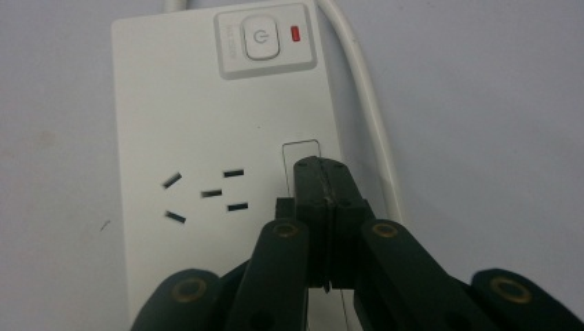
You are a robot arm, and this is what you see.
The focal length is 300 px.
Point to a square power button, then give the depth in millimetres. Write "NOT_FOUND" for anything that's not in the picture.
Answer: <258, 36>, 117 millimeters
